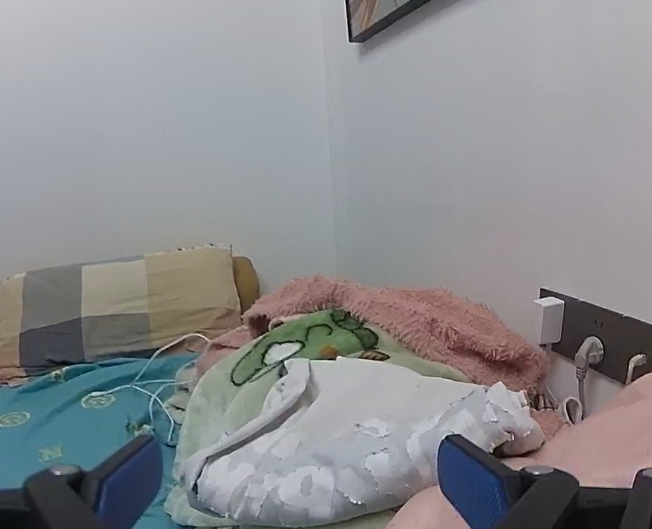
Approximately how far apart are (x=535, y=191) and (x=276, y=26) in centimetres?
105.6

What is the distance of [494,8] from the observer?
2.462ft

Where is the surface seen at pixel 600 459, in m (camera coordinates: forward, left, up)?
(0.279, -0.167, -0.113)

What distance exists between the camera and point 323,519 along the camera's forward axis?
0.332 metres

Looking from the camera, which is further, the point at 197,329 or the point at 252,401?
the point at 197,329

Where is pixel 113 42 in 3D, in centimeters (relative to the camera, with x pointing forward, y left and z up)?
(135.9, 59.0, 64.4)

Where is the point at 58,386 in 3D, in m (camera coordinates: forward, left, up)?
(1.040, 0.576, -0.254)

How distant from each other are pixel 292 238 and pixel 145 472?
1.471 m

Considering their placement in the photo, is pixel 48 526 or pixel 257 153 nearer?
pixel 48 526

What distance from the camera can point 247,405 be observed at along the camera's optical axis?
0.551 metres

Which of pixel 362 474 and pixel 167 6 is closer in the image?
pixel 362 474

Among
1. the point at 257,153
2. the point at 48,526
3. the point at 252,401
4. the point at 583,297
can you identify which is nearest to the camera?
the point at 48,526

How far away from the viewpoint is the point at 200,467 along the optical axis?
14.94 inches

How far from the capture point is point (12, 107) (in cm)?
130.0

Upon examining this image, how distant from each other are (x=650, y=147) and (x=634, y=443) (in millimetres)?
386

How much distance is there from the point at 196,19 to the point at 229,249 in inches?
26.82

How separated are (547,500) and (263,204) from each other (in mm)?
1491

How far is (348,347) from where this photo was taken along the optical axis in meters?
0.598

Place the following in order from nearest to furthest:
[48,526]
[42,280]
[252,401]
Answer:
[48,526]
[252,401]
[42,280]

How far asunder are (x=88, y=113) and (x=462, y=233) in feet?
3.492

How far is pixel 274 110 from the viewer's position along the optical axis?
1514 mm

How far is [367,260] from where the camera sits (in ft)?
4.547

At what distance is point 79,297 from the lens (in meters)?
1.221
